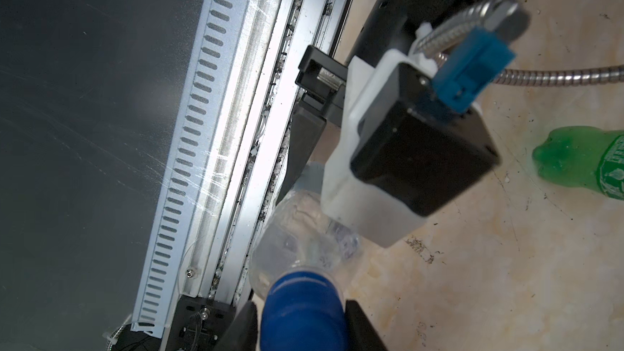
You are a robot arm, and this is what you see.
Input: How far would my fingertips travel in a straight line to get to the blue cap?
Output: 16 mm
